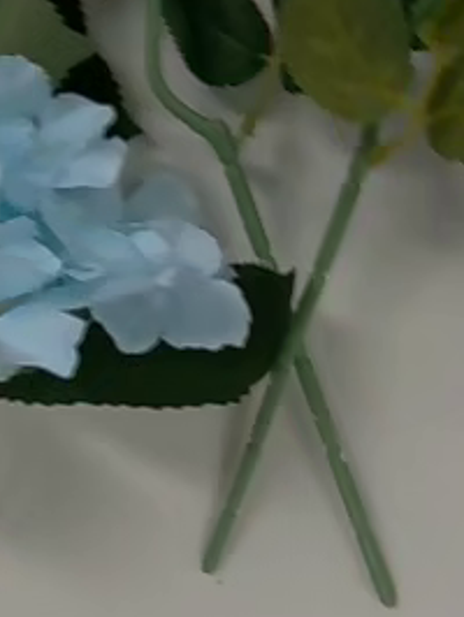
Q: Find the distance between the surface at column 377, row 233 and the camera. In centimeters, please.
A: 29.4 cm.
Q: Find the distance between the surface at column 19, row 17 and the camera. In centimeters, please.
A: 27.2 cm.
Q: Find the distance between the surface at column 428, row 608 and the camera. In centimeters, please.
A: 31.2 cm.
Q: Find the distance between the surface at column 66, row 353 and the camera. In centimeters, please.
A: 21.9 cm.
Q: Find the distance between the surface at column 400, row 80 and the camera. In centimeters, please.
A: 23.9 cm.
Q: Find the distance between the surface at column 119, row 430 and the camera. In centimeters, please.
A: 33.8 cm.
